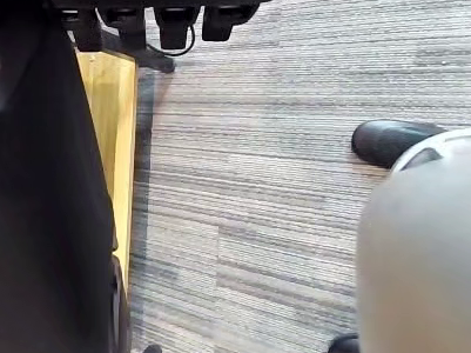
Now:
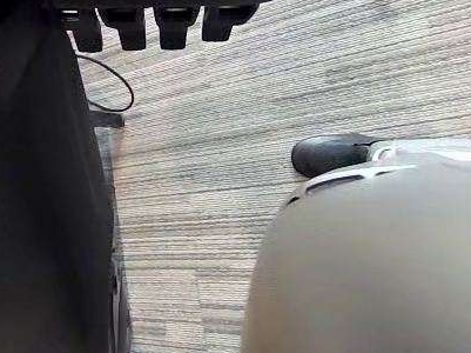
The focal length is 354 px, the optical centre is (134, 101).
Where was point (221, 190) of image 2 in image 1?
[265, 155]
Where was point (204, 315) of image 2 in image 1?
[219, 271]
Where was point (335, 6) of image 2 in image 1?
out of view
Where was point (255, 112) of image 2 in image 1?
[323, 82]
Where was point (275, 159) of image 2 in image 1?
[333, 135]
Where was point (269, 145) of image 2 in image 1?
[330, 119]
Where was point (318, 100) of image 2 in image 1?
[400, 81]
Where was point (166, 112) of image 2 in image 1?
[222, 65]
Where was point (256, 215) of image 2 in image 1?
[297, 188]
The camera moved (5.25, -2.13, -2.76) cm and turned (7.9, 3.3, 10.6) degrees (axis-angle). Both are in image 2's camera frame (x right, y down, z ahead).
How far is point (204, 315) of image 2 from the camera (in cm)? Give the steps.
In image 1: (219, 271)
Lens distortion: small
Without the rotation = (219, 271) rotated by (-7.9, -3.3, -10.6) degrees = (240, 314)
Parallax in x = 240 − 204 = 36 px
Pixels from centre = 240 − 134 = 106 px
Depth = (focal length × move right − pixels from centre × move ahead) ÷ parallax = (354 × 5.25 − 106 × (-2.76)) ÷ 36 = (1858.5 − (-292.56)) ÷ 36 = 2151.06 ÷ 36 = 59.8 cm
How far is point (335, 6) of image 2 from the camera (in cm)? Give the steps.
In image 1: out of view, so can't triangulate
Estimated depth ≈ 55.4 cm
